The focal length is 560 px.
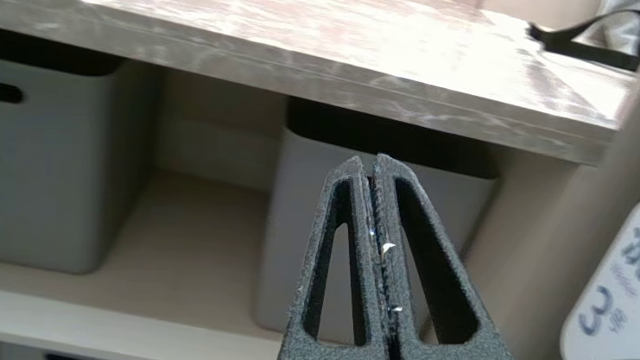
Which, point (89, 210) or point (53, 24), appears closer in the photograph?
point (53, 24)

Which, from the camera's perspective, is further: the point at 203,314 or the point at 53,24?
the point at 203,314

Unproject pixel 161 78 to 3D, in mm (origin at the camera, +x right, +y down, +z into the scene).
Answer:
(-260, -167, 916)

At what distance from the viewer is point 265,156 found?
101.8 cm

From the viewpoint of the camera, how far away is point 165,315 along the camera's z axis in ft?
2.379

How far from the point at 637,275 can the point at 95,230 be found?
61.8cm

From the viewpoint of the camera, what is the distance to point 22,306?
2.225ft

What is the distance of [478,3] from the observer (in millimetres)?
881

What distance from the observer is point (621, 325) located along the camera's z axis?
14.57 inches

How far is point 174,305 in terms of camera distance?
29.29 inches

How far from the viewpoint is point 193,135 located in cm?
100.3

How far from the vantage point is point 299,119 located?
64.1cm

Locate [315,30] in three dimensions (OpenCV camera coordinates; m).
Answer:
(-0.004, -0.134, 0.501)

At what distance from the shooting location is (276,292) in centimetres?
71.1

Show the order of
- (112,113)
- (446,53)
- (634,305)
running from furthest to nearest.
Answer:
(112,113), (446,53), (634,305)

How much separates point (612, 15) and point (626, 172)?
391mm

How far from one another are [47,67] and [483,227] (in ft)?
1.719

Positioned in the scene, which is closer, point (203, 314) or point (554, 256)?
point (554, 256)

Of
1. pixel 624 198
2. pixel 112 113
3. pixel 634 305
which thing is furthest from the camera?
pixel 112 113

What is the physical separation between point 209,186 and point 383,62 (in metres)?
0.622

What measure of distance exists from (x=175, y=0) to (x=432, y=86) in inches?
8.99

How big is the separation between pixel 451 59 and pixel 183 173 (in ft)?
2.121

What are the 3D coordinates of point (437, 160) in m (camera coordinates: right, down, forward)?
(0.135, -0.023, 0.640)
